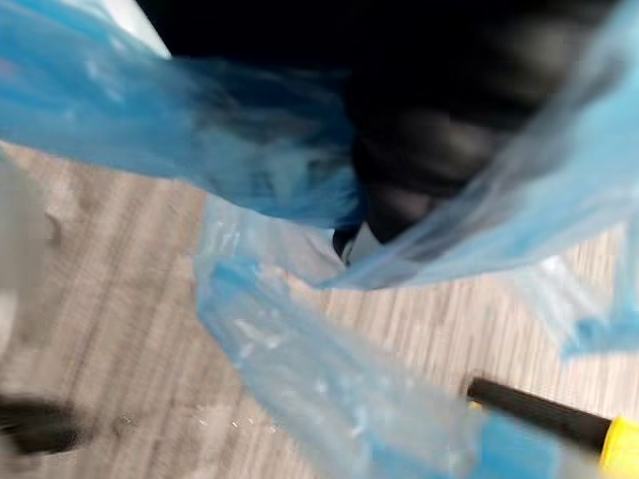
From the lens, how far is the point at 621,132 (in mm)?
62

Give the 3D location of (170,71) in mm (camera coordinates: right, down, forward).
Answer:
(-41, -46, 88)

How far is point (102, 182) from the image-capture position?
535 millimetres

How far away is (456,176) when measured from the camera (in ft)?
0.203

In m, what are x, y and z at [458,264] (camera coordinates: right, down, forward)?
(0.041, 0.008, 0.089)

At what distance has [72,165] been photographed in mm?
511

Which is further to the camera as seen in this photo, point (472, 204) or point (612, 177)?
point (612, 177)

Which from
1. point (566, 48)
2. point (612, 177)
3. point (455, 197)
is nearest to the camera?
point (566, 48)

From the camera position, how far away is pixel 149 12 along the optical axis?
5.4 centimetres

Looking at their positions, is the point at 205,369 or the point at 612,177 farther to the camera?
the point at 205,369

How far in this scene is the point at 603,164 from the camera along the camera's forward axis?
7.4 cm

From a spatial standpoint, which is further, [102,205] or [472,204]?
[102,205]

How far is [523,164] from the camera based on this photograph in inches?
2.40

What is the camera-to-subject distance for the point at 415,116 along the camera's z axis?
5.5cm

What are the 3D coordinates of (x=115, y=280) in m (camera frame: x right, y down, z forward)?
(-0.351, 0.070, 0.543)

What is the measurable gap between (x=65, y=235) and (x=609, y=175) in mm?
645

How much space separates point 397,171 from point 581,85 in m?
0.032

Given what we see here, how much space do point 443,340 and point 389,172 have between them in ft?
3.353

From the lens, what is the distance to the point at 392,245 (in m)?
0.084

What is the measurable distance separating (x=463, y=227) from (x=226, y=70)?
7.0cm

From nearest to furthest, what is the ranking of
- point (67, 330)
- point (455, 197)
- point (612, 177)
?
point (455, 197), point (612, 177), point (67, 330)

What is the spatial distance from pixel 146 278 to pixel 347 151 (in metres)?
0.591
